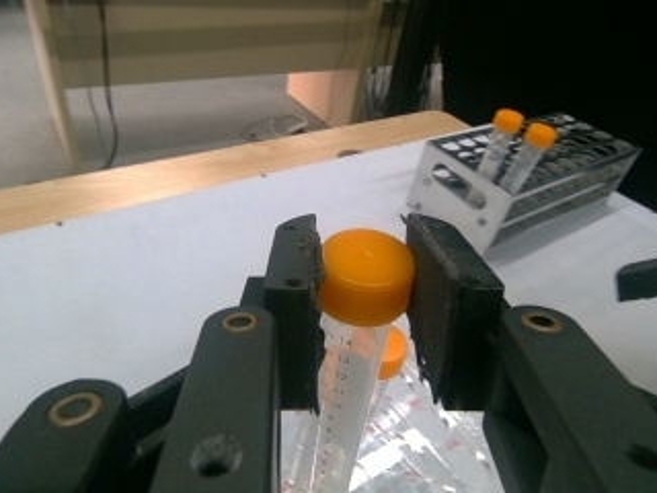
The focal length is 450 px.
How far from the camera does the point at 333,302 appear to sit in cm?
10.2

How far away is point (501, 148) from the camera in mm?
382

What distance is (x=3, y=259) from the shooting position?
0.330 meters

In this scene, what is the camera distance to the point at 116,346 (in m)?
0.290

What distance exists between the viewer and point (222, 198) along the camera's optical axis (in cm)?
43.4

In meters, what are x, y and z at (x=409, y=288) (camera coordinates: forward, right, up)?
(0.103, 0.018, -0.010)

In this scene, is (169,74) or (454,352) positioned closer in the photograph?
(454,352)

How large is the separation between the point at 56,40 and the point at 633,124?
5.021ft

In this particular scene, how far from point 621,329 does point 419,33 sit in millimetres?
1339

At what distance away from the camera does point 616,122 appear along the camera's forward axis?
105.7 centimetres

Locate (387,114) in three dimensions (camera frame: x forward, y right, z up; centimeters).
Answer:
(170.1, 22.0, 50.4)

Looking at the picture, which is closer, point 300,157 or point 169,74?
point 300,157

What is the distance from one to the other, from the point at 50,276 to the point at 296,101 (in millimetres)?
2167

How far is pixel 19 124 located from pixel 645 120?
7.007 ft

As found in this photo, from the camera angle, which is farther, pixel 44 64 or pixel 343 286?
pixel 44 64

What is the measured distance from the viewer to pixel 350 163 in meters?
0.527

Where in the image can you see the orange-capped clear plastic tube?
[364, 298]

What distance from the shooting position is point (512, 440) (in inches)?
2.86
